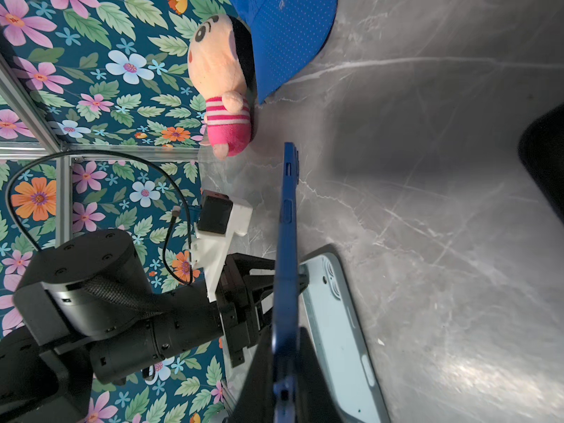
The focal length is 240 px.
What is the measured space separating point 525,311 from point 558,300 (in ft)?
0.045

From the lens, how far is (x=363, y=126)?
0.626 ft

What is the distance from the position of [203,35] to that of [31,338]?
0.350 meters

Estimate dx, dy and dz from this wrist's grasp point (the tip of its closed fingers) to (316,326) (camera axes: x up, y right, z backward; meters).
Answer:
(-0.076, 0.041, -0.181)

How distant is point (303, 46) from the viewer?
0.219 meters

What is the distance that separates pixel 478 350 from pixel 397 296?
51 mm

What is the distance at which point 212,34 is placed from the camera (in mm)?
302

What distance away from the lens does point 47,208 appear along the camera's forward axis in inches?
26.82

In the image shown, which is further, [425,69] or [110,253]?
[110,253]

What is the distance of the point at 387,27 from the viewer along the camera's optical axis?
164mm

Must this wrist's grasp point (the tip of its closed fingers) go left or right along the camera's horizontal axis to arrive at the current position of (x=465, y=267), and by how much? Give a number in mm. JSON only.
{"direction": "right", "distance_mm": 107}

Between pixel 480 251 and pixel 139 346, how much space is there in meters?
0.258

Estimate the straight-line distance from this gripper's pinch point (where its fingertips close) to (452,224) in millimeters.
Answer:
119

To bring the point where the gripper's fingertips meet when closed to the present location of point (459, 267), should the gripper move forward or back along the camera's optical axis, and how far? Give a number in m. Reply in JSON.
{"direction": "forward", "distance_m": 0.044}

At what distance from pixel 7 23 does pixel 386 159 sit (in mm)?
621

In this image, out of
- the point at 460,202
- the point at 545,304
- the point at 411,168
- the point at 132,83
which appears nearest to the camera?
the point at 545,304

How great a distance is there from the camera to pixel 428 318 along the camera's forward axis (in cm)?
16.0

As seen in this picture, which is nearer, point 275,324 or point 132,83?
point 275,324

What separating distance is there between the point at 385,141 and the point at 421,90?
3.7 centimetres

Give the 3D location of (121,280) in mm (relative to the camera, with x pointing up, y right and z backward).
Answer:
(-48, -119, -178)

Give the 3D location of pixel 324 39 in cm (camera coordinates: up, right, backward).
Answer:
(14.7, 3.9, -21.1)

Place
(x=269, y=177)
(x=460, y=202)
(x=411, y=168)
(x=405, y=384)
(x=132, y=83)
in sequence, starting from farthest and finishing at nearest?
1. (x=132, y=83)
2. (x=269, y=177)
3. (x=405, y=384)
4. (x=411, y=168)
5. (x=460, y=202)

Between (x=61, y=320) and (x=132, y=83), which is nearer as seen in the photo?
(x=61, y=320)

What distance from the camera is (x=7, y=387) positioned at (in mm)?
168

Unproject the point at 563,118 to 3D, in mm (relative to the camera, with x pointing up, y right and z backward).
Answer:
(36, 117, -97)

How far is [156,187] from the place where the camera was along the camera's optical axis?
2.713 ft

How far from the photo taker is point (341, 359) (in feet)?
0.796
